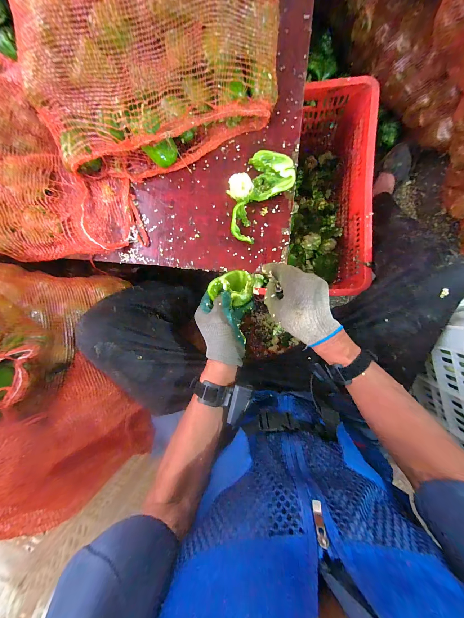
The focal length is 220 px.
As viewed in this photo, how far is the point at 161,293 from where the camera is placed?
57.9 centimetres

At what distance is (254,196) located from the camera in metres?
0.484

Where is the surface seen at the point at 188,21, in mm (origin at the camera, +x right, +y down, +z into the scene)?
(-75, -494, 383)

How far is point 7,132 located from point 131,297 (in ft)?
1.467

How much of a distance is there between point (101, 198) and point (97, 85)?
201 mm

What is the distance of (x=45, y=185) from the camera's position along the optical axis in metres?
0.498

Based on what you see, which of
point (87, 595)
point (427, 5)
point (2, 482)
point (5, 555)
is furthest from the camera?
point (427, 5)

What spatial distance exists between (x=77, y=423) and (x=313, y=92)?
108.9 centimetres

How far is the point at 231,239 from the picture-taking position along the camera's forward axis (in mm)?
501

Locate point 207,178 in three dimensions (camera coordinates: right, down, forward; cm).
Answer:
(-5.6, -29.8, 51.1)

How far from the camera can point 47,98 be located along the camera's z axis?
1.399 feet

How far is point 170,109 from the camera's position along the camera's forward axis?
0.435 metres

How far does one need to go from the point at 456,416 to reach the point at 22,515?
89.2 cm

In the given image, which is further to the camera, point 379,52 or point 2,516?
point 379,52

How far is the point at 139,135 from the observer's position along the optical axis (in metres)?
0.439

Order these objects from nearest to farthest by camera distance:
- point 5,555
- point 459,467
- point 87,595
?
point 87,595, point 459,467, point 5,555

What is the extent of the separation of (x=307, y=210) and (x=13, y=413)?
905 mm

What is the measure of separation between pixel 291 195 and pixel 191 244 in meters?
0.244

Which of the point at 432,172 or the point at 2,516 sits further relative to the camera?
the point at 432,172

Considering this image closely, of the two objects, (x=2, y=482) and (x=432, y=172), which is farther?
(x=432, y=172)

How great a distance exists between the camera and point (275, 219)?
1.603ft

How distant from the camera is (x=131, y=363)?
42.8 cm

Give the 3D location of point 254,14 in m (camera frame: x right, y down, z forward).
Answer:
(0.041, -0.530, 0.402)
